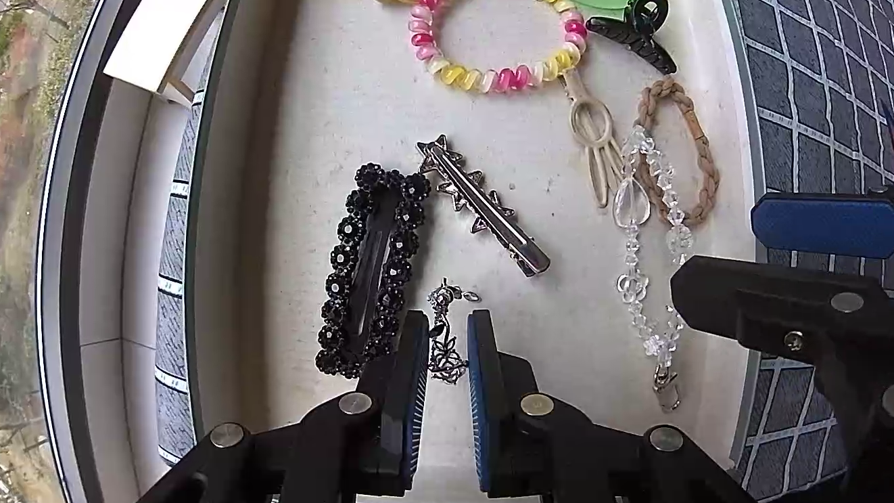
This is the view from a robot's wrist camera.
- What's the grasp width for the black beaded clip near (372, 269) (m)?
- Around 0.030 m.
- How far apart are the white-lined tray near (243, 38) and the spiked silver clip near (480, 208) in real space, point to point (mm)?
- Around 117 mm.
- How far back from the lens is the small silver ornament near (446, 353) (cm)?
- Around 15.1 cm.
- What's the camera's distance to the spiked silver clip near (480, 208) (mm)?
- Around 154 mm.
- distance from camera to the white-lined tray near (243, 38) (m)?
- Around 0.142 m.
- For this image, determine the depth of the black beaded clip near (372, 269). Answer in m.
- Around 0.149 m.
